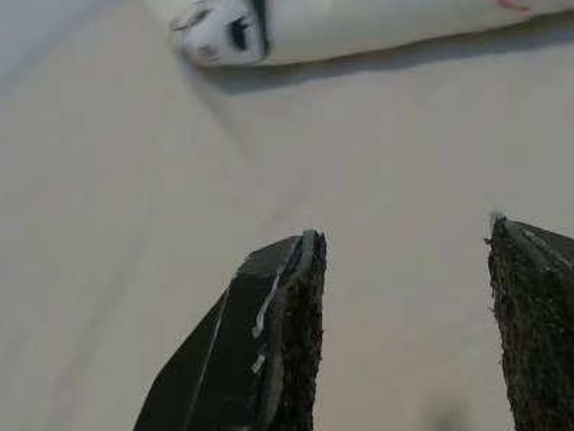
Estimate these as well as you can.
which one is more distant pixel column 444, row 89 or pixel column 226, row 13 Pixel column 226, row 13 is more distant.
Relative to the camera, is pixel column 440, row 116 farther off than pixel column 225, row 181? (yes/no) no
In the actual world, pixel column 444, row 89 is how far from pixel column 440, row 116, in centimetres? About 2.0 centimetres apart.
Work out how far pixel column 272, row 62 is from the camera's viewpoint. I need it in centimetres. The depth is 38.7 centimetres.
Depth of pixel column 548, row 281 from the viewer, in centimetres? 7.6 centimetres, roughly.
